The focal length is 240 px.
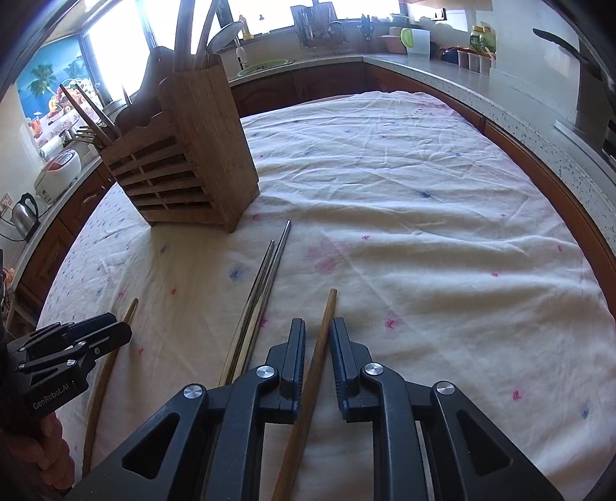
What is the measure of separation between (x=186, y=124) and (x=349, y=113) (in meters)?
0.286

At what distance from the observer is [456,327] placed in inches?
4.36

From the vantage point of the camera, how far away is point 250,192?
0.683 feet

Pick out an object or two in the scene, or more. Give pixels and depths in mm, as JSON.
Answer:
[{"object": "darker wooden chopstick", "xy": [314, 370], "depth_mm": 113}]

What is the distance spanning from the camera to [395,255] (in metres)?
0.147

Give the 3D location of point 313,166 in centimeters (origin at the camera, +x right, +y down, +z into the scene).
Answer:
(0.1, -10.2, 23.2)

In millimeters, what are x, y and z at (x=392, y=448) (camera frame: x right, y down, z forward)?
(20, 45, 43)

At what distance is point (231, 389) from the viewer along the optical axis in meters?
0.069

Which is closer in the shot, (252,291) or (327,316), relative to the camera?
(327,316)

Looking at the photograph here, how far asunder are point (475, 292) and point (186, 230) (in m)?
0.247

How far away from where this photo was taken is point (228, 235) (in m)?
0.192

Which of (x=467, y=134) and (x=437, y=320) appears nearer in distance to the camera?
(x=437, y=320)

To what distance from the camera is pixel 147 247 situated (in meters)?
0.210

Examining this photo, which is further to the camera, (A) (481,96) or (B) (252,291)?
(A) (481,96)

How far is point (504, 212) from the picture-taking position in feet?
0.495

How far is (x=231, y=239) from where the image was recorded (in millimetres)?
188

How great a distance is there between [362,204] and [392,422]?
158mm

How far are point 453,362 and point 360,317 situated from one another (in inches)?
2.31
